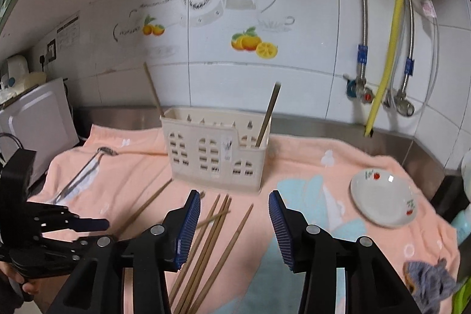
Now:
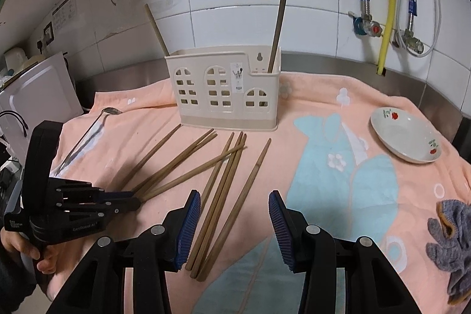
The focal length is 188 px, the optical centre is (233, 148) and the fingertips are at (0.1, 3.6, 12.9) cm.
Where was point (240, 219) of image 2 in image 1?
[220, 277]
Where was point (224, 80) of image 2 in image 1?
[214, 150]
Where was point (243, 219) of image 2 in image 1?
[223, 276]
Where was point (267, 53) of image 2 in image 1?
[257, 124]
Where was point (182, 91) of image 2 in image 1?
[174, 152]
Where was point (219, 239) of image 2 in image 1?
[202, 292]
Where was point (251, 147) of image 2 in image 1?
[235, 211]
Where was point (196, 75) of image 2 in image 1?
[189, 140]
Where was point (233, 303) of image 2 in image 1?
out of view
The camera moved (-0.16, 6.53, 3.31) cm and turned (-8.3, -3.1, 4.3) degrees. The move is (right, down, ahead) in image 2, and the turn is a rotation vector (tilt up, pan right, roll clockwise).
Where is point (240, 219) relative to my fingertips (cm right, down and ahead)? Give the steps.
Same point in image 1: (220, 277)
Lens distortion: too large to triangulate
Estimated depth ≈ 20.3 cm
Right of the camera ≈ 0.8 cm
Down from the camera ≈ 8.1 cm
Offset = (right, down, depth) − fingertips = (0.8, 8.1, 20.3) − (0.1, 3.6, 12.9) = (0.7, 4.5, 7.4) cm
Between the fingers? no
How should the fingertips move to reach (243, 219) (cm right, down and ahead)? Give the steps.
Same point in image 1: (223, 276)
Lens distortion: too large to triangulate
Estimated depth ≈ 20.4 cm
Right of the camera ≈ 1.3 cm
Down from the camera ≈ 8.1 cm
Offset = (right, down, depth) − fingertips = (1.3, 8.1, 20.4) − (0.1, 3.6, 12.9) = (1.2, 4.5, 7.5) cm
Between the fingers? no
